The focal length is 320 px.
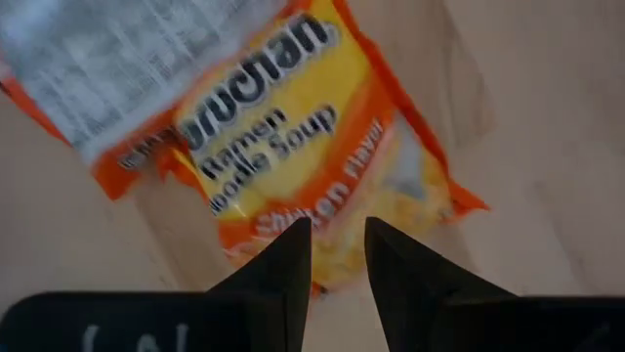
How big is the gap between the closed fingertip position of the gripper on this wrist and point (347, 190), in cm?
1.7

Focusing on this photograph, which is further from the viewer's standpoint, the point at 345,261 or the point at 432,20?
the point at 432,20

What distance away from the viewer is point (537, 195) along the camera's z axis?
16.7cm

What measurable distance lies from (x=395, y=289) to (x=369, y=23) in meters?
0.131

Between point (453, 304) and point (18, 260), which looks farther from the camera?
point (18, 260)

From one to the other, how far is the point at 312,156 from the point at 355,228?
0.034 m

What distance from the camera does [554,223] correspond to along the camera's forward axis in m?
0.169

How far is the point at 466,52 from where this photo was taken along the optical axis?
15.9 cm

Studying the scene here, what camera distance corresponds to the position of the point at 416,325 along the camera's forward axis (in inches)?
2.66

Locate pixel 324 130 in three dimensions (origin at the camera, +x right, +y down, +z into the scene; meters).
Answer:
(0.003, -0.017, 0.112)

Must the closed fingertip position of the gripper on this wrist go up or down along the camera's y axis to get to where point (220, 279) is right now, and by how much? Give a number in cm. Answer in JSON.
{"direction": "down", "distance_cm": 3.3}

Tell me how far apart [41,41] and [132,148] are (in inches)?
2.00

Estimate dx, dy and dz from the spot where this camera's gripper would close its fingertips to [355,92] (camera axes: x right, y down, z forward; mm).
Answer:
(4, -50, 2)

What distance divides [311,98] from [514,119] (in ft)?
0.388

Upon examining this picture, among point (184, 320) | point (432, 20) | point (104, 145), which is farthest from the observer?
point (432, 20)

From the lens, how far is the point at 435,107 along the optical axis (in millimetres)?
161

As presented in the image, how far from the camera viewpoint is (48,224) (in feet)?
0.524

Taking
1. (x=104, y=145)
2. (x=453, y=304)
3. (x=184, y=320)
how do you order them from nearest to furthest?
1. (x=184, y=320)
2. (x=453, y=304)
3. (x=104, y=145)

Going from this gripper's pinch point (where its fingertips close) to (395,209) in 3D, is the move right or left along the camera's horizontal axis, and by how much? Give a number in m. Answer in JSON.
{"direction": "right", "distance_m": 0.023}

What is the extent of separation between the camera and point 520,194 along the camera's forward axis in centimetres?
16.7

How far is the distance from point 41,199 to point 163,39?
10.9 centimetres

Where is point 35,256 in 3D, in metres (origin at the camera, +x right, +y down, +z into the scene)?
(-0.144, 0.040, 0.161)

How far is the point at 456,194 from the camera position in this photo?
0.535ft

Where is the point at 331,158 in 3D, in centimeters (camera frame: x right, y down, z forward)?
(0.6, -0.7, 11.4)

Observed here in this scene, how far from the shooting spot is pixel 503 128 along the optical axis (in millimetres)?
164

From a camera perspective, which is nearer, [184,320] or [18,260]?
[184,320]

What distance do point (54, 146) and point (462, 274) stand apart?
0.189 m
